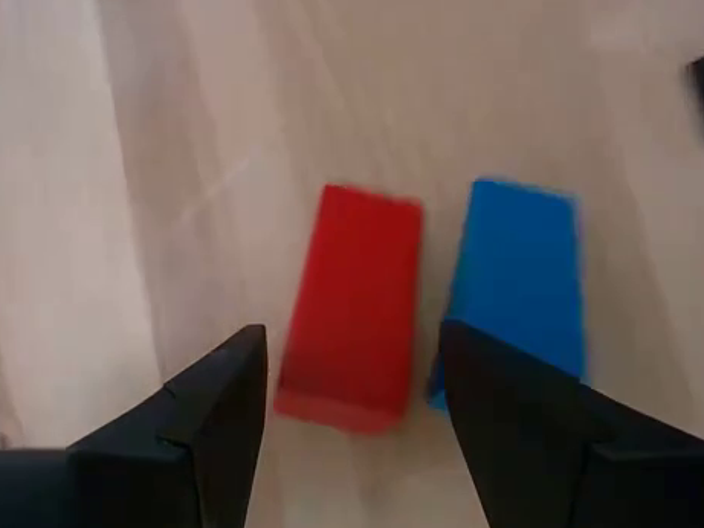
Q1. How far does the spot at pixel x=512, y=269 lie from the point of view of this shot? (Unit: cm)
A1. 12.7 cm

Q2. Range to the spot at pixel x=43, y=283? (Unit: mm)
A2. 127 mm

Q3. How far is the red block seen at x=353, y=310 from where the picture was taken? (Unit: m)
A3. 0.121 m

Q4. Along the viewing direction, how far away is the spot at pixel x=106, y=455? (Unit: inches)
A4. 1.5 in

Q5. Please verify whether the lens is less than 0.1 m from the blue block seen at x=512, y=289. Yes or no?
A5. no

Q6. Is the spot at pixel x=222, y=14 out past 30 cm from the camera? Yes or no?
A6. no

